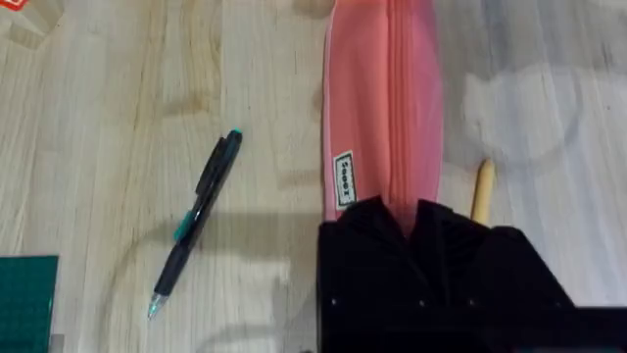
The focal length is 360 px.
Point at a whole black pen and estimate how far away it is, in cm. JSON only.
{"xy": [194, 225], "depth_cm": 25.9}
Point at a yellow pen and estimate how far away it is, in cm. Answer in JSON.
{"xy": [481, 191], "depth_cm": 27.8}
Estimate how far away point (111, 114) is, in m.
0.278
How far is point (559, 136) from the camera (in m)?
0.297
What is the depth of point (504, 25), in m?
0.317
